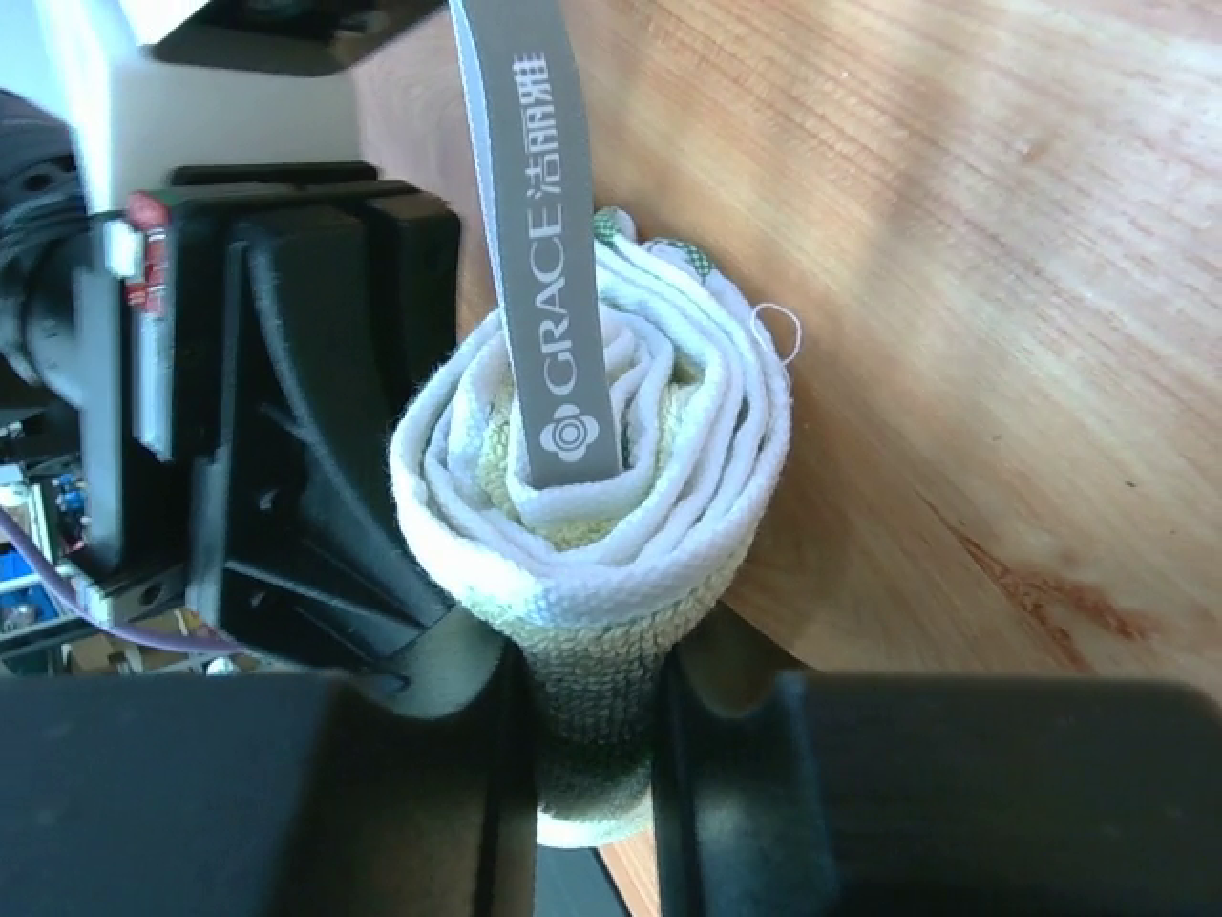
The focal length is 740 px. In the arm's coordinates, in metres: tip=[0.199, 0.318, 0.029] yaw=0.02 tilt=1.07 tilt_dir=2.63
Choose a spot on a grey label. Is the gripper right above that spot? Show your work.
Grey label: at (516, 52)
Where the gripper would land: (675, 530)
Gap right in the image ≈ 0.022 m, ignoring height (the point only appears left of the landing spot because of the viewpoint)
Gap up in the image ≈ 0.088 m
Image right, in the arm's axes = (cos(yaw), sin(yaw)) = (cos(0.02), sin(0.02)) = (1.000, 0.020)
Image up, in the arm's axes = (-sin(yaw), cos(yaw)) = (-0.020, 1.000)
Move = gap right × image right + gap up × image up = 0.022 × (1.000, 0.020) + 0.088 × (-0.020, 1.000) = (0.020, 0.088) m
Goal = tip + move = (0.199, 0.318) + (0.020, 0.088) = (0.219, 0.406) m
Distance to move = √(0.020² + 0.088²) = 0.090 m
Lined up (within 0.02 m)? 0.090 ≥ 0.02, so no
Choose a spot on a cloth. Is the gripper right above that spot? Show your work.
Cloth: at (596, 574)
Where the gripper would land: (675, 530)
Gap right in the image ≈ 0.048 m, ignoring height (the point only appears left of the landing spot because of the viewpoint)
Gap up in the image ≈ 0.031 m, ignoring height (the point only appears below the landing spot because of the viewpoint)
Image right, in the arm's axes = (cos(yaw), sin(yaw)) = (cos(0.02), sin(0.02)) = (1.000, 0.020)
Image up, in the arm's axes = (-sin(yaw), cos(yaw)) = (-0.020, 1.000)
Move = gap right × image right + gap up × image up = 0.048 × (1.000, 0.020) + 0.031 × (-0.020, 1.000) = (0.047, 0.032) m
Goal = tip + move = (0.199, 0.318) + (0.047, 0.032) = (0.246, 0.350) m
Distance to move = √(0.047² + 0.032²) = 0.057 m
Lined up (within 0.02 m)? 0.057 ≥ 0.02, so no
